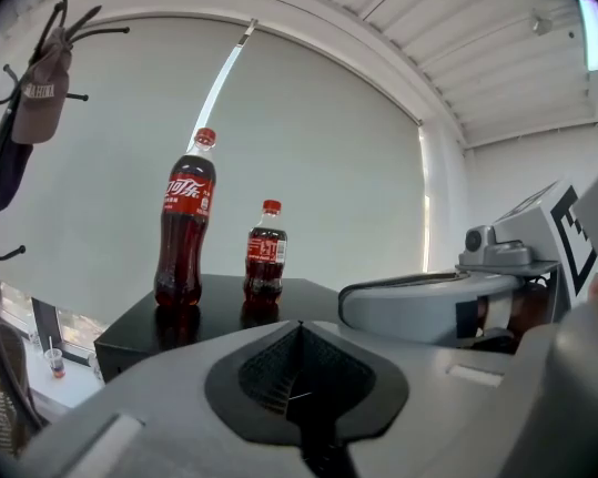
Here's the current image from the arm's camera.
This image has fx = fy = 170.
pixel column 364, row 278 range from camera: 94.2 cm
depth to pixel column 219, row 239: 62.6 cm
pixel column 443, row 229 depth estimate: 117.1 cm
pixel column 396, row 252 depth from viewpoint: 108.0 cm
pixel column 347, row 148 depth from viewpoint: 90.7 cm
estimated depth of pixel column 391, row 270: 105.3 cm
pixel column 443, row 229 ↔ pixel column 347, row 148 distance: 108.2 cm
